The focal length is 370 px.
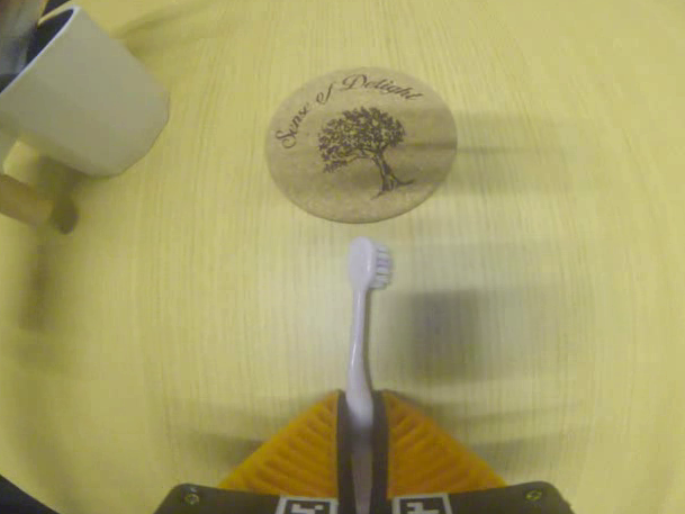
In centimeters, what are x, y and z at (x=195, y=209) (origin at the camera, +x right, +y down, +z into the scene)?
(-7.7, -2.8, 17.7)

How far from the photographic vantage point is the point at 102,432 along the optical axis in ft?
0.534

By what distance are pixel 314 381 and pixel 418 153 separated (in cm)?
12.9

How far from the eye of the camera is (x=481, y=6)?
180mm

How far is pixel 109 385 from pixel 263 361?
10.4cm

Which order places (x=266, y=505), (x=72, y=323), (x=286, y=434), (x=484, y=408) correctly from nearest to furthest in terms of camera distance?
(x=266, y=505) < (x=286, y=434) < (x=484, y=408) < (x=72, y=323)

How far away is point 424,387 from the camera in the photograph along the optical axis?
14.6 centimetres

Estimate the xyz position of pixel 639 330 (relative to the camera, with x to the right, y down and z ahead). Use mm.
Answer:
(147, 42, 133)

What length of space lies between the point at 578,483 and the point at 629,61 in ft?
0.997

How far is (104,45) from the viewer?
117 millimetres

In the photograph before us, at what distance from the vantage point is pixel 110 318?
0.174m

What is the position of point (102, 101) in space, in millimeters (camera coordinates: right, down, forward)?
(-121, -87, 136)

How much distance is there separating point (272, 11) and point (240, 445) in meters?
0.306

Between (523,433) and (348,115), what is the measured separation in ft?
0.646

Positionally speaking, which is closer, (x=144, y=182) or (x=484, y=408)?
(x=484, y=408)

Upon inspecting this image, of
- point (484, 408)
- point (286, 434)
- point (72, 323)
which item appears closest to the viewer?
point (286, 434)

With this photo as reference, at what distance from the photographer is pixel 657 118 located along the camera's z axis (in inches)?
5.85

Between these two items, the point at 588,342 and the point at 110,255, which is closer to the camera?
the point at 588,342

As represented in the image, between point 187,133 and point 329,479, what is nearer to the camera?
point 329,479

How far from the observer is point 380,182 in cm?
16.5

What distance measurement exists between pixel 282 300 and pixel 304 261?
0.074 ft

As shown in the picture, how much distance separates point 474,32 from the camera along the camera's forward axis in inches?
6.94

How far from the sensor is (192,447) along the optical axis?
6.08 inches
